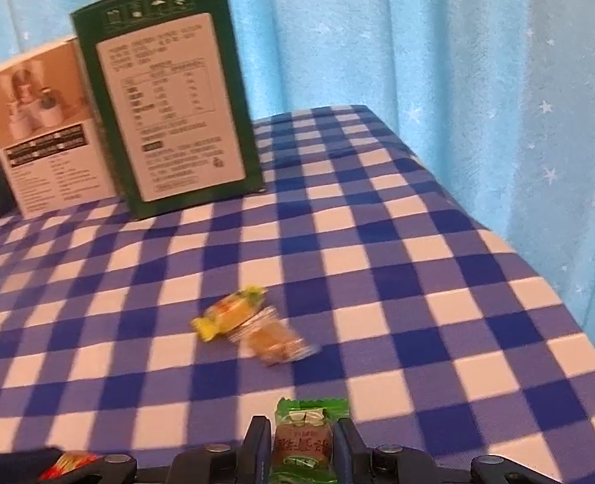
Does the spot at pixel (x=80, y=157) or the spot at pixel (x=369, y=56) sit farther from the camera? Use a full sentence.
=> Depth comparison of the spot at pixel (x=80, y=157) and the spot at pixel (x=369, y=56): the farther is the spot at pixel (x=369, y=56).
In terms of depth, which comes first from the camera: the spot at pixel (x=463, y=141) or the spot at pixel (x=112, y=357)? Use a full sentence.
=> Of the spot at pixel (x=463, y=141) and the spot at pixel (x=112, y=357), the shallower in depth is the spot at pixel (x=112, y=357).
Between the spot at pixel (x=84, y=351) and the spot at pixel (x=220, y=90), which is at greater depth? Use a full sentence.
=> Comparing the spot at pixel (x=84, y=351) with the spot at pixel (x=220, y=90), the object at greater depth is the spot at pixel (x=220, y=90).
Checking: how far is the spot at pixel (x=33, y=260) from the spot at pixel (x=80, y=157)? Use a full sentence.
=> The segment joining the spot at pixel (x=33, y=260) and the spot at pixel (x=80, y=157) has a length of 0.128 m.
Camera distance of the spot at pixel (x=33, y=260)? Use a full sentence.
=> The spot at pixel (x=33, y=260) has a depth from the camera of 0.387 m.
Please determine how far apart the spot at pixel (x=220, y=90) and the spot at pixel (x=369, y=56) are. Use a full sentence.
=> The segment joining the spot at pixel (x=220, y=90) and the spot at pixel (x=369, y=56) has a length of 0.334 m.
